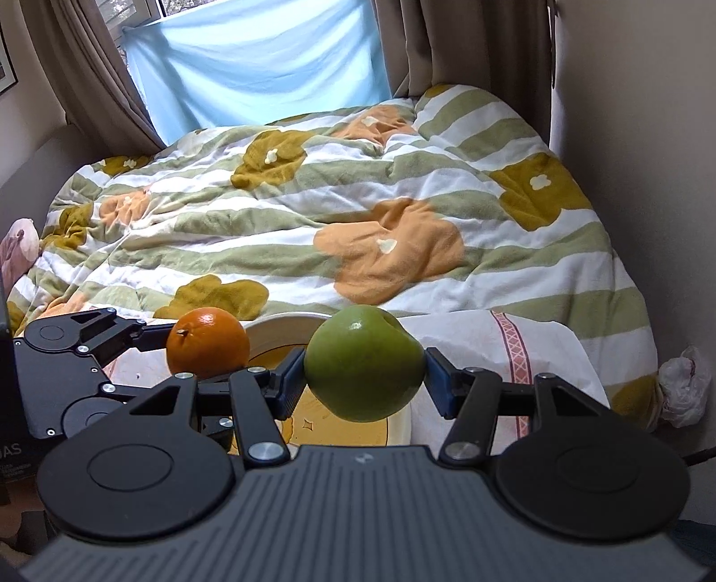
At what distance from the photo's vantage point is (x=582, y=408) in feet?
0.227

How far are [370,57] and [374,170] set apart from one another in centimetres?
76.5

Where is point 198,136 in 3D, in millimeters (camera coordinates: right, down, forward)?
(-639, -541, 1116)

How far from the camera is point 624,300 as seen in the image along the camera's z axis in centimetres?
41.6

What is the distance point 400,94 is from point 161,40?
113.0cm

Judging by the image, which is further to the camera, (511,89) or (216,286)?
(511,89)

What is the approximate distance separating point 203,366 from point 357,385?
0.112 m

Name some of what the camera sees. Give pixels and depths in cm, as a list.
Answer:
- green apple (364, 370): 11.6 cm

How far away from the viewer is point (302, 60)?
1166 mm

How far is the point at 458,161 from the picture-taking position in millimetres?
720

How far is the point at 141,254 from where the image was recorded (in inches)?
31.51

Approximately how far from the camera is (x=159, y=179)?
1.031 m

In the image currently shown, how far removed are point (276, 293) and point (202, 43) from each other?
4.153 feet

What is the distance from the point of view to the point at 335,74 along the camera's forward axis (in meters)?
1.207

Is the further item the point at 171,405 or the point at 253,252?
the point at 253,252

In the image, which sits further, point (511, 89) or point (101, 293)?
point (511, 89)

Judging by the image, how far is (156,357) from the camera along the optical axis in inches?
13.15

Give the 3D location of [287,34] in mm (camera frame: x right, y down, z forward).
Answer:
(-304, -980, 1079)
